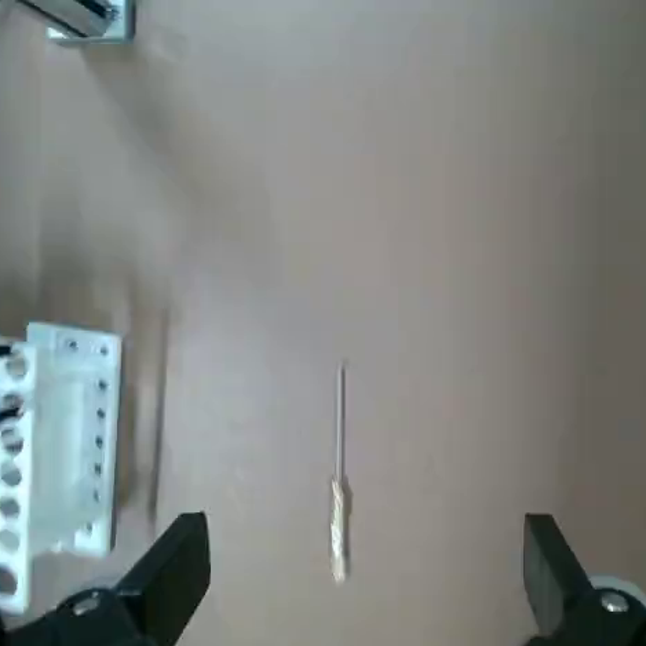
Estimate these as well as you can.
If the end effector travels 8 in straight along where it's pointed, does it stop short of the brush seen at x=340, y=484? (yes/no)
yes
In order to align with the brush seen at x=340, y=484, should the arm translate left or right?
left
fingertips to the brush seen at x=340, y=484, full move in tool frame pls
left 1.8 in / down 4.5 in / forward 11.9 in
